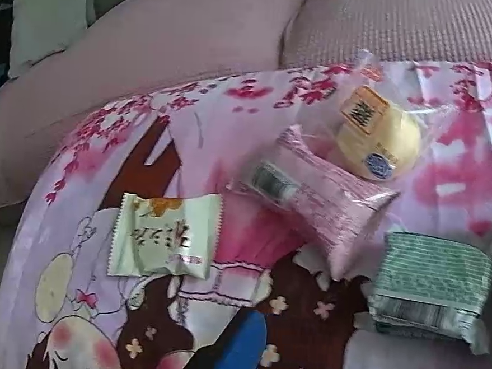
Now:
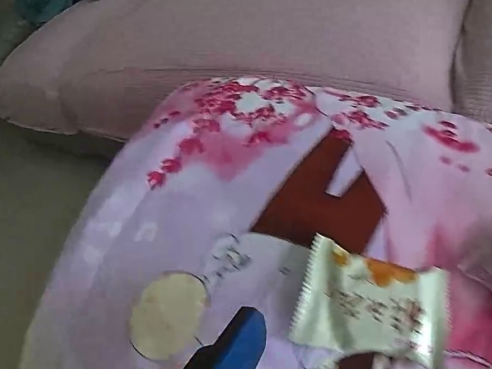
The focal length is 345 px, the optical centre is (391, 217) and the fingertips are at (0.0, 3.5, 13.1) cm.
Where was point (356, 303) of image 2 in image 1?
[144, 234]
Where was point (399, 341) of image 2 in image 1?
[172, 257]
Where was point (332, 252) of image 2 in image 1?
[133, 203]
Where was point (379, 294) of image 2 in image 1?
[158, 223]
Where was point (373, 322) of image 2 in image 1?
[154, 245]
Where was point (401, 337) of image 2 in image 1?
[172, 253]
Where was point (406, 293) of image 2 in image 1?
[176, 216]
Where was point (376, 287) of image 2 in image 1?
[156, 218]
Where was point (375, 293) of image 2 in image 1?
[155, 223]
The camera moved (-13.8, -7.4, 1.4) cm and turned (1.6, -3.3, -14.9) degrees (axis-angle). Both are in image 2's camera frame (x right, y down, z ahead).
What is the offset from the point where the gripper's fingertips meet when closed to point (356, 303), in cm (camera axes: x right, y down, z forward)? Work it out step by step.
Same point in image 1: (144, 234)
Lens distortion: too large to triangulate
Depth by eye ≈ 19.0 cm
Right of the camera = (x - centre x) · depth / focal length = (356 - 391) · 19.0 / 345 = -1.9 cm
Down from the camera = (y - centre y) · depth / focal length = (303 - 217) · 19.0 / 345 = 4.7 cm
From the fingertips = (right, down, depth) - fingertips = (-1.9, 4.7, 19.0) - (0.0, 3.5, 13.1) = (-1.9, 1.2, 5.9) cm
Between the fingers? no
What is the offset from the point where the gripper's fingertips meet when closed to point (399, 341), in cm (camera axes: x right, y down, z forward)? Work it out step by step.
Same point in image 1: (172, 257)
Lens distortion: too large to triangulate
Depth by eye ≈ 18.4 cm
Right of the camera ≈ 0.5 cm
Down from the camera ≈ 6.9 cm
From the fingertips = (right, down, depth) - fingertips = (0.5, 6.9, 18.4) - (0.0, 3.5, 13.1) = (0.5, 3.4, 5.3) cm
Between the fingers? no
